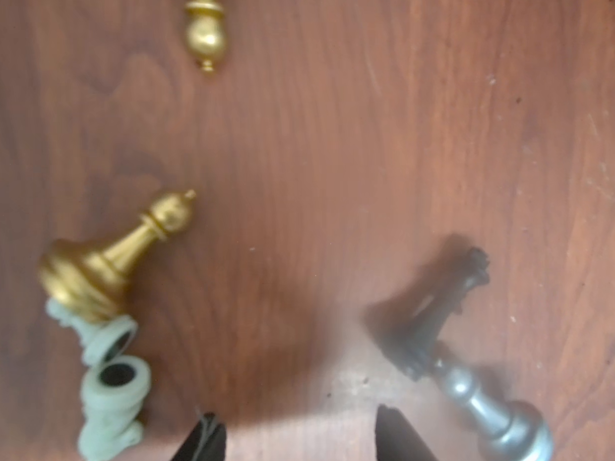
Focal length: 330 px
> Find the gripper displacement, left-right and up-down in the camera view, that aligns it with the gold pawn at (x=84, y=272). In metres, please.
Go 0.058 m to the left and 0.039 m up.
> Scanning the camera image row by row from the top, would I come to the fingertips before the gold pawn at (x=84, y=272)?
No.
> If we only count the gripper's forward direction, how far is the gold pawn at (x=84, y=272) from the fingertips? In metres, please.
Approx. 0.010 m.
